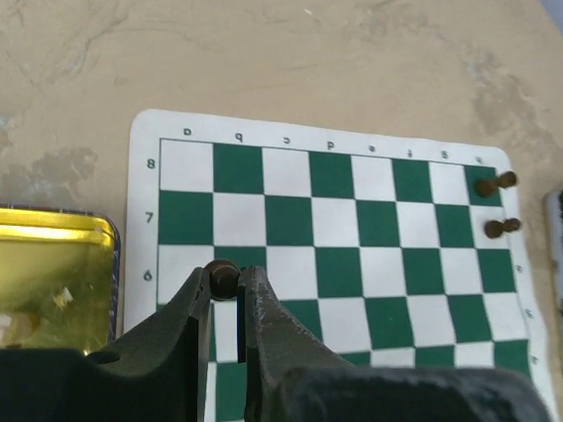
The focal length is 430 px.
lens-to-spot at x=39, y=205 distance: 25.1 centimeters
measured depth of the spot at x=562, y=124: 44.7 centimeters
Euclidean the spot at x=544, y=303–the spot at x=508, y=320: 4.7 centimeters
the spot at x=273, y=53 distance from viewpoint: 34.0 centimeters
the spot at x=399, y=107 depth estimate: 37.3 centimeters
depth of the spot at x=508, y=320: 35.8 centimeters
